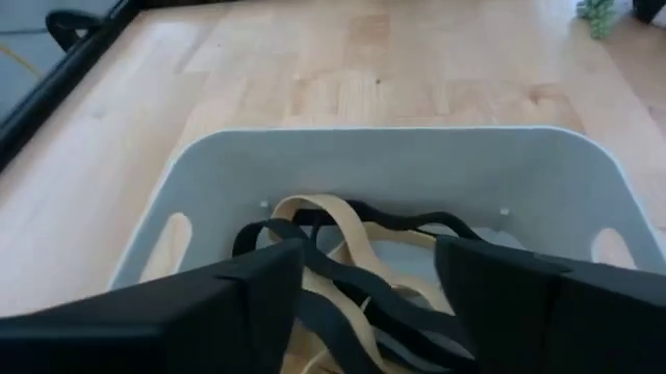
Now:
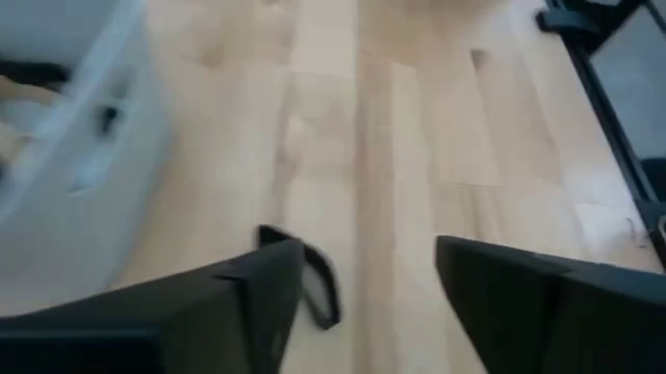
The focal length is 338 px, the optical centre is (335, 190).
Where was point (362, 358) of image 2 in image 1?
out of view
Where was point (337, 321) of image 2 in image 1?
out of view
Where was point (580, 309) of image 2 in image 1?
on the gripper
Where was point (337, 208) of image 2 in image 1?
out of view
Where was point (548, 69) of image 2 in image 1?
out of view
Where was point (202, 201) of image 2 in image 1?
hidden
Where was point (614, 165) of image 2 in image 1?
out of view
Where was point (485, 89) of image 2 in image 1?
out of view
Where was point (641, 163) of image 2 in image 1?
out of view
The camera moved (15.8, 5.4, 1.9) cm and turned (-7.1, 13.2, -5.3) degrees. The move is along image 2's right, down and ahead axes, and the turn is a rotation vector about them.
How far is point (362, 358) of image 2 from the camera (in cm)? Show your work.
In image 1: out of view, so can't triangulate
Depth: about 15.4 cm
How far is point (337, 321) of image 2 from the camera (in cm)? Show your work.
In image 1: out of view, so can't triangulate
Depth: about 15.3 cm
